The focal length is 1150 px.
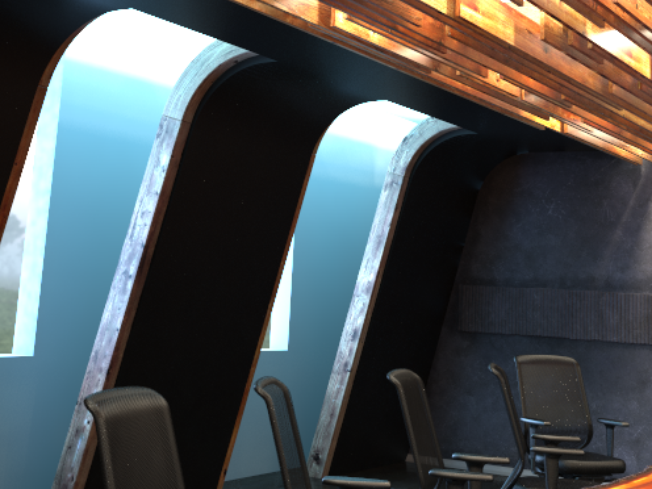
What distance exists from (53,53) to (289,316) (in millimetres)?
5164

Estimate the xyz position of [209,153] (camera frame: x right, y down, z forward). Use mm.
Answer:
(-802, -624, 7975)

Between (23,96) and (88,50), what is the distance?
2257mm

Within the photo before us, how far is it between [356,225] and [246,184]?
3.88m

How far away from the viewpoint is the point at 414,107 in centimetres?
900

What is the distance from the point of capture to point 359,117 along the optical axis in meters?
12.2

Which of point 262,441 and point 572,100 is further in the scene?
point 262,441

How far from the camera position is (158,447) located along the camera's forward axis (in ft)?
14.0

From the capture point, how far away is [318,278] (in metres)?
11.6

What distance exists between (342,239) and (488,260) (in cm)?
148

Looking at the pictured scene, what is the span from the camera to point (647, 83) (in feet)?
22.9

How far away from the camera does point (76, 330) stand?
8628 mm

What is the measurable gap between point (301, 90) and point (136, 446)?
4.58 meters

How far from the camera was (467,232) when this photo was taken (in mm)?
11944

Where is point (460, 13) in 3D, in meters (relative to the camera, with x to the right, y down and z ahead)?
(0.65, -1.10, 5.46)

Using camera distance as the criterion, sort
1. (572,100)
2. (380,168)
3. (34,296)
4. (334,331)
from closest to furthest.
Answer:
1. (572,100)
2. (34,296)
3. (334,331)
4. (380,168)

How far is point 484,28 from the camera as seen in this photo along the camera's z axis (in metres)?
5.70

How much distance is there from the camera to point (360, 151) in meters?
12.3

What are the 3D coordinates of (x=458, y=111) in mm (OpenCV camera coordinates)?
(1043, -1042, 9084)

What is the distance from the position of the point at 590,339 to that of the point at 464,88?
175 inches

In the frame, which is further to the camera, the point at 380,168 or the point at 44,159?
the point at 380,168

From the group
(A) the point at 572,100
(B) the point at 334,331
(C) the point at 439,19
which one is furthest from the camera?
(B) the point at 334,331

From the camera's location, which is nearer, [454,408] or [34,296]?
[34,296]
